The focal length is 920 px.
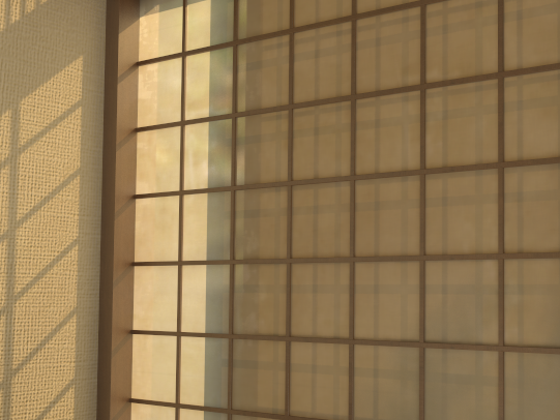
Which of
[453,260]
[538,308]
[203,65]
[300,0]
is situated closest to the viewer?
[538,308]

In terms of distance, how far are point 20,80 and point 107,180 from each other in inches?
18.3

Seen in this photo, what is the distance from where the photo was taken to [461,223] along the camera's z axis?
2.54 m

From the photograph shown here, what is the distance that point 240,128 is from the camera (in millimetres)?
3149

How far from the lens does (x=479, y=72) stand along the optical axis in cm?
254

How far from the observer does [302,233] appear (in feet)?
9.61

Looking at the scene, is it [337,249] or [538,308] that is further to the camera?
[337,249]

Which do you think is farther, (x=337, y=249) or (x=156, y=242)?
(x=156, y=242)

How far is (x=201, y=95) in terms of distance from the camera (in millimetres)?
3290

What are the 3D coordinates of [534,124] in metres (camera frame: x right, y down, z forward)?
(0.68, -0.23, 2.41)

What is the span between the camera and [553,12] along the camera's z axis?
2402 millimetres

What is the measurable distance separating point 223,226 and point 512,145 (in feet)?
3.67

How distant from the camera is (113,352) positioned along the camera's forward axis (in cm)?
338

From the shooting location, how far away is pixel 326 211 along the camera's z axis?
2.87m

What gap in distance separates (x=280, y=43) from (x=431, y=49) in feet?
1.96

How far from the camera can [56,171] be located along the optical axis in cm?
333

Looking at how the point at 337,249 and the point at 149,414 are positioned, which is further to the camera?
the point at 149,414

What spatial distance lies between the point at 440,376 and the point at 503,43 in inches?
37.1

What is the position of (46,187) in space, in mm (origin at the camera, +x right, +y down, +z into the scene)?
(-807, -76, 3297)

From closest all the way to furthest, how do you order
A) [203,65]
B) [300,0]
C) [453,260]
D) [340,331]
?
[453,260] → [340,331] → [300,0] → [203,65]

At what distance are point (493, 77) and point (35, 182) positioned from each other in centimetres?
164

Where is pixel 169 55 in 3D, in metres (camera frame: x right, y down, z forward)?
(-0.40, -0.56, 3.41)

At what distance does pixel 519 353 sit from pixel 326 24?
1.21 m
